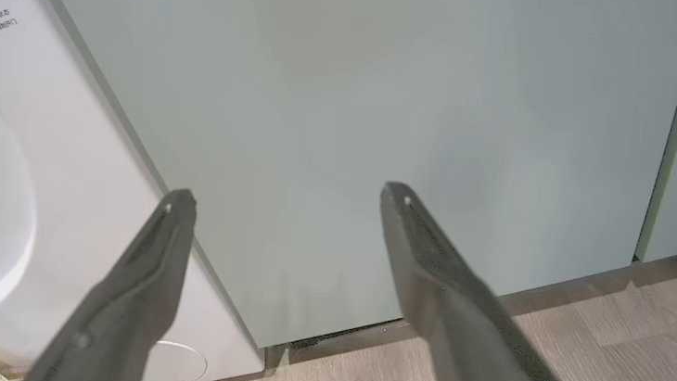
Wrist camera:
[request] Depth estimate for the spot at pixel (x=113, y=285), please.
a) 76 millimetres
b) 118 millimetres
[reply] a)
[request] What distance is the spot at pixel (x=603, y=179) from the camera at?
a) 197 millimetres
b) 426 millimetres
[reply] b)
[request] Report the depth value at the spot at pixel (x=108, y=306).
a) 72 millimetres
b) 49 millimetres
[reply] a)
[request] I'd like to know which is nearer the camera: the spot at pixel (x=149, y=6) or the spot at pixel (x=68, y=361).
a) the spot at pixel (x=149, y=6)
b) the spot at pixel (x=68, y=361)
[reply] b)
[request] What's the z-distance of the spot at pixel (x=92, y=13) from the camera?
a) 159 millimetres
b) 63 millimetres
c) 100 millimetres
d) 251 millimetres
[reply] d)
